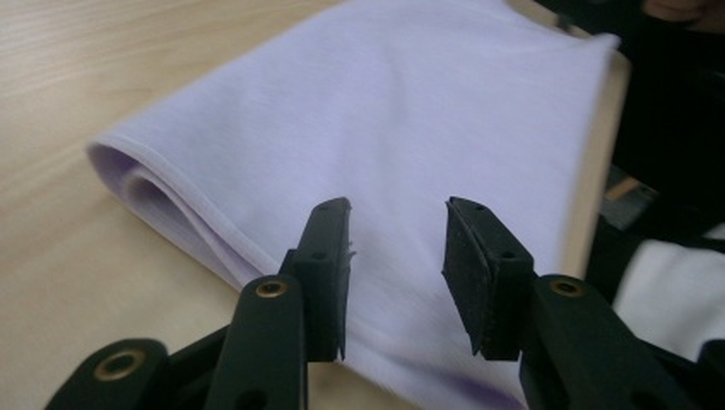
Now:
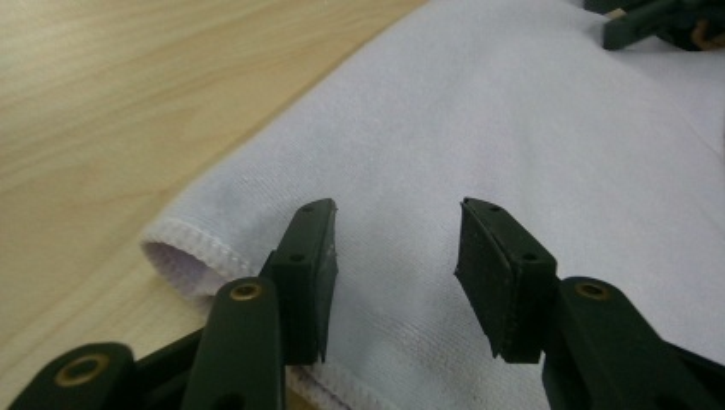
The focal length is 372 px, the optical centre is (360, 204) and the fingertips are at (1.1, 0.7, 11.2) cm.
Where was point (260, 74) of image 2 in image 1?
[217, 32]
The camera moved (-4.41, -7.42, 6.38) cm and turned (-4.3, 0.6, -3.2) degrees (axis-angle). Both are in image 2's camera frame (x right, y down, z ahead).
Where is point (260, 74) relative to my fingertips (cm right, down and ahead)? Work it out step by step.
Same point in image 1: (217, 32)
Lens distortion: small
Without the rotation = (217, 32) rotated by (4.3, -0.6, 3.2) degrees = (218, -12)
Parallax in y = -12 - 74 = -86 px
Pixels from centre = -12 - 204 = -216 px
Depth = (focal length × move down - pixels from centre × move ahead) / parallax = (372 × (-7.42) - (-216) × 6.38) / (-86) = (-2760.24 - (-1378.08)) / (-86) = -1382.16 / (-86) = 16.1 cm
Right of the camera = (x - centre x) × depth / focal length = (260 - 360) × 16.1 / 372 = -4.3 cm
Down from the camera = (y - centre y) × depth / focal length = (74 - 204) × 16.1 / 372 = -5.6 cm
Offset = (right, down, depth) - fingertips = (-4.3, -5.6, 16.1) - (1.1, 0.7, 11.2) = (-5.4, -6.3, 4.9) cm
Would closing now pinch that exact spot? no
